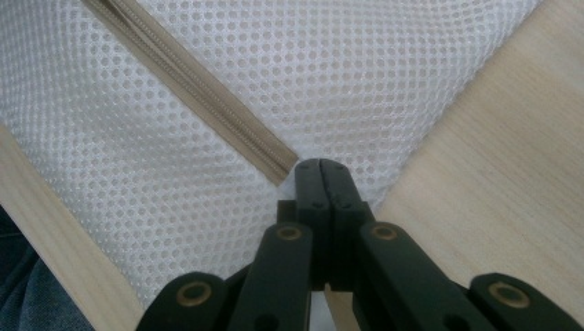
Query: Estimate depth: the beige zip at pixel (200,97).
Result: Roughly 103 millimetres.
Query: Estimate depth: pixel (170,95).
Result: Roughly 102 millimetres.
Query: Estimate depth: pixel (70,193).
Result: Roughly 112 millimetres.
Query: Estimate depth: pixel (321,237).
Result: Roughly 72 millimetres.
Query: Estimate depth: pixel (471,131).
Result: Roughly 115 millimetres.
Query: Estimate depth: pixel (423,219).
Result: Roughly 111 millimetres.
